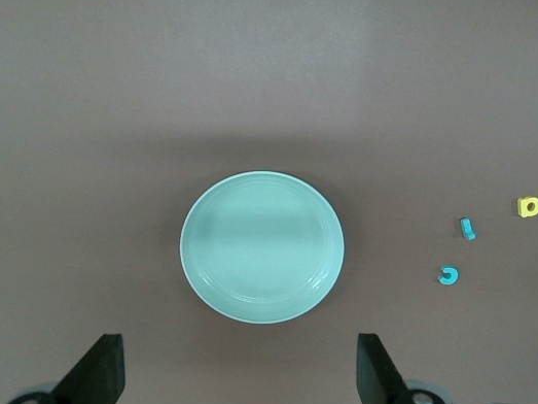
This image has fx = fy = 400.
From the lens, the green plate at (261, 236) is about 19.5 inches away.
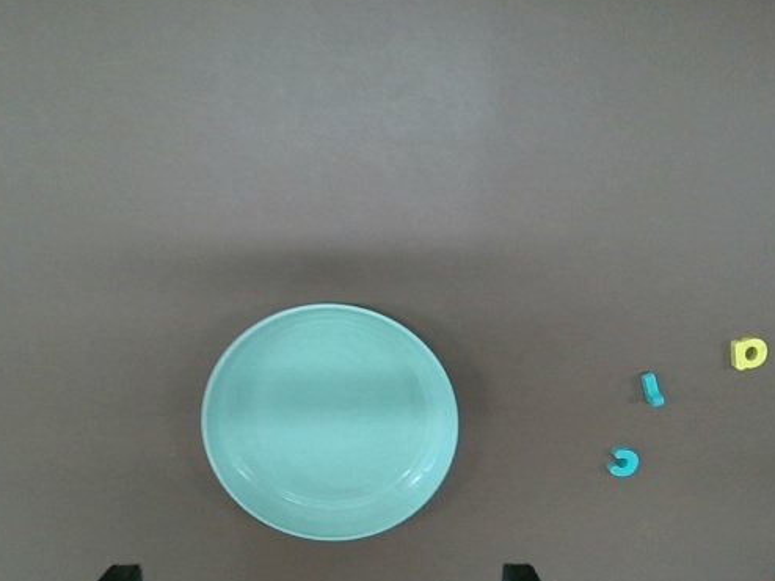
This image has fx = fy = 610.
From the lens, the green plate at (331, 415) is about 19.2 inches away.
